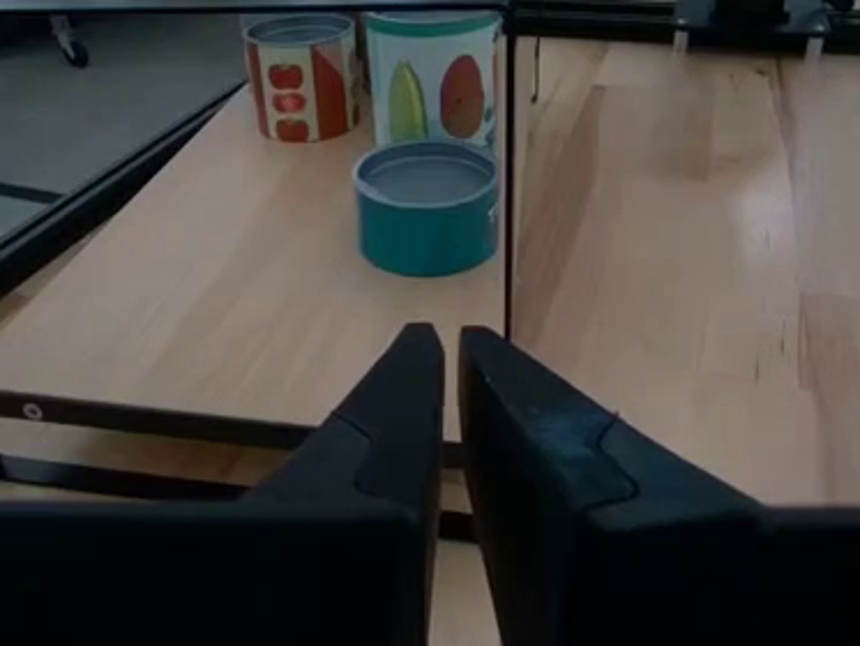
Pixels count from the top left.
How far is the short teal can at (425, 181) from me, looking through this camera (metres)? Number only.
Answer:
0.321
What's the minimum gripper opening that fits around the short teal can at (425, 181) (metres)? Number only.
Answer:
0.057
